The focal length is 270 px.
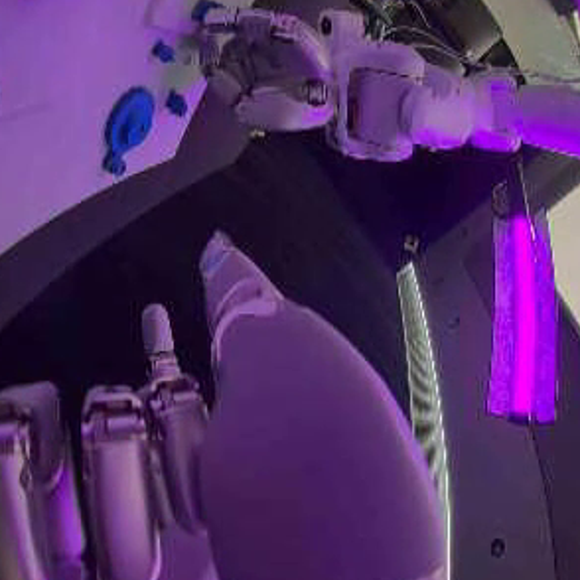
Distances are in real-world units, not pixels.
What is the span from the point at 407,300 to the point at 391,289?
171mm

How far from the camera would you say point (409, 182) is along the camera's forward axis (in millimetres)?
2534

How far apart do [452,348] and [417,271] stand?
94.4cm

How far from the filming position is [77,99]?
5.81 inches

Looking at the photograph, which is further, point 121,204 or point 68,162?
point 121,204

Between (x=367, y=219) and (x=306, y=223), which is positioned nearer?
(x=306, y=223)

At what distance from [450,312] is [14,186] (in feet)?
7.977

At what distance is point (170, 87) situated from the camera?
261 mm

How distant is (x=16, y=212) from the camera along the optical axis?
14.0cm

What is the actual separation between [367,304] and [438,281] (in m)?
0.955

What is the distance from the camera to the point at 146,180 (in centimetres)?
37.0

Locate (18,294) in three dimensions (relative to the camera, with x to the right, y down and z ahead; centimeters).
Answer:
(-29.4, -1.4, 19.2)

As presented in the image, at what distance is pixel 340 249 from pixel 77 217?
6.018 feet

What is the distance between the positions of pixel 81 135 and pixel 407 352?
7.292ft

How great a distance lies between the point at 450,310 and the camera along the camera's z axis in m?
2.032

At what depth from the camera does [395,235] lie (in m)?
2.575

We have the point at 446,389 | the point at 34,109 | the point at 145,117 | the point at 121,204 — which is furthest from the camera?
the point at 446,389

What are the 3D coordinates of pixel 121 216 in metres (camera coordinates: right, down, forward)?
(-0.254, -0.104, 0.356)

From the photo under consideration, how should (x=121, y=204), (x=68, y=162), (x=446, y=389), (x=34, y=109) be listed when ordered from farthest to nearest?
(x=446, y=389) > (x=121, y=204) > (x=68, y=162) > (x=34, y=109)

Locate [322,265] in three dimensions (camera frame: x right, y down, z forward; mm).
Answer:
(201, -124, 1658)

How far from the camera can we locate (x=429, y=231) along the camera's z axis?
259.9 centimetres

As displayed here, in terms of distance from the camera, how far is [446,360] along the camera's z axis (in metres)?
1.763

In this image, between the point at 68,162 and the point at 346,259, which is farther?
the point at 346,259
